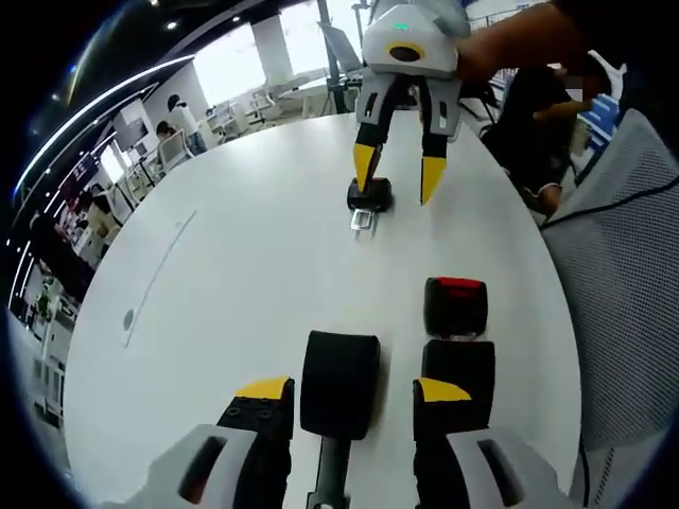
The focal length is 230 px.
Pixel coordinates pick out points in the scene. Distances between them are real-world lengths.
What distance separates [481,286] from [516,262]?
0.285ft

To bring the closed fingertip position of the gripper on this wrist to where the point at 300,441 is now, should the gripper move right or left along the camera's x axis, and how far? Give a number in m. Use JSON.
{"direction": "left", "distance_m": 0.041}

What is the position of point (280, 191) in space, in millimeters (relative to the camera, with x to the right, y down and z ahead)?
(-106, -121, 319)

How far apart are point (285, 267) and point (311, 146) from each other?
12.00 inches

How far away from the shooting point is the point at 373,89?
0.167 meters

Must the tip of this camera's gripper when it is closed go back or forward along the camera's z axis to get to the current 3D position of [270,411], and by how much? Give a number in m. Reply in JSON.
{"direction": "back", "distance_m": 0.044}

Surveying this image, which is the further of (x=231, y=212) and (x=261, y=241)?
(x=231, y=212)

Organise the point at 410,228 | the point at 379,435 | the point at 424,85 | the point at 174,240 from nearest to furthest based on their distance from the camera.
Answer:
the point at 379,435
the point at 424,85
the point at 410,228
the point at 174,240

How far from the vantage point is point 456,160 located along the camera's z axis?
0.313m

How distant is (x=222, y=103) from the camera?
8.699 ft

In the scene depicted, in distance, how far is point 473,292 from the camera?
0.505 feet

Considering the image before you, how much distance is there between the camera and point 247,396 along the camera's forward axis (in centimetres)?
8.1

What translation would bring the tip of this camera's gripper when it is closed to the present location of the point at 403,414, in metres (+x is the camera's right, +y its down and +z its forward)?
(0.036, 0.047, 0.022)

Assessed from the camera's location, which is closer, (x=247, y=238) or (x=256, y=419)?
(x=256, y=419)

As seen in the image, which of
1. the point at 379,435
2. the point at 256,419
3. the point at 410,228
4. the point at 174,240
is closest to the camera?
the point at 256,419

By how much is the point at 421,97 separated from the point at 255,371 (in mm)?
304

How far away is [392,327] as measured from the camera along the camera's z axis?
17.9 cm

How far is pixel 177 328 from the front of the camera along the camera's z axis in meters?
0.202

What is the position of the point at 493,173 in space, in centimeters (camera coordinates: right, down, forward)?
(23.4, -15.8, 28.6)

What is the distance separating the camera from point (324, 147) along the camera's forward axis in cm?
39.0

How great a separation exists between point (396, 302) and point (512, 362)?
0.120m

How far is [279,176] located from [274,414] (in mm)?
364

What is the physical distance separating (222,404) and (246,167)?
44.0 cm

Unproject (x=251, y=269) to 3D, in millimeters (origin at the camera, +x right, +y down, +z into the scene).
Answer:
(-110, 0, 236)

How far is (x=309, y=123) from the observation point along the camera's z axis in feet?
1.683

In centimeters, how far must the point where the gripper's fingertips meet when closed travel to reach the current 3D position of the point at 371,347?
3.0

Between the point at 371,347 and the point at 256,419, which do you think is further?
the point at 371,347
